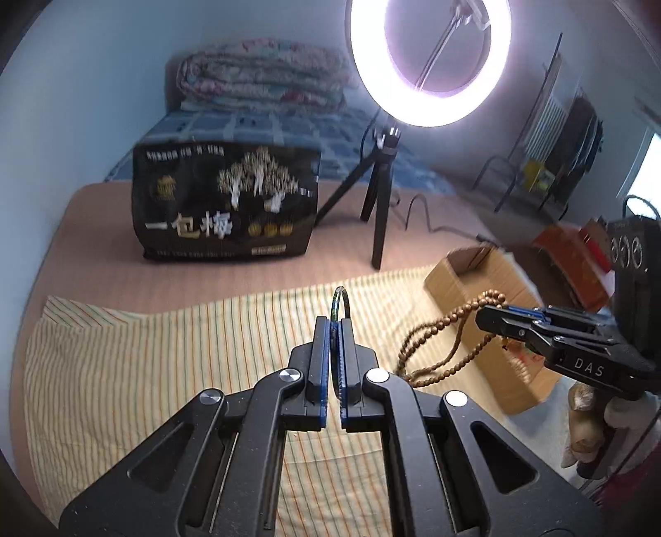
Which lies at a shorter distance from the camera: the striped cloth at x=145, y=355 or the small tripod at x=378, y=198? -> the striped cloth
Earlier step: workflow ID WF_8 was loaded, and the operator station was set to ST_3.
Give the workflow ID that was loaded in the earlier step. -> Workflow ID WF_8
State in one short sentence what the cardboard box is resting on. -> The cardboard box is resting on a striped cloth.
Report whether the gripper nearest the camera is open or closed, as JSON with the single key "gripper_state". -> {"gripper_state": "closed"}
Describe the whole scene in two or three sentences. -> A black gripper reaches over a striped cloth, while a second gripper at the right holds a string of brown beads by an open cardboard box. Behind them are a black printed bag and a lit ring light on a black tripod. Folded bedding and a rack with hanging items are in the background.
